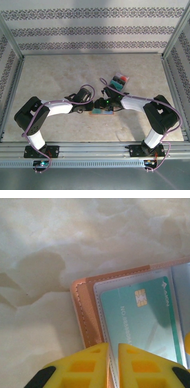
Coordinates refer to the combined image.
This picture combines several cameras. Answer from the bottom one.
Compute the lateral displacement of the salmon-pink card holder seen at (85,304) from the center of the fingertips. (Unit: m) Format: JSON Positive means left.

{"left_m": 0.018}

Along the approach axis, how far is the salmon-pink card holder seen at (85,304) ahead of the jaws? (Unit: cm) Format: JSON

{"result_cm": 1.6}

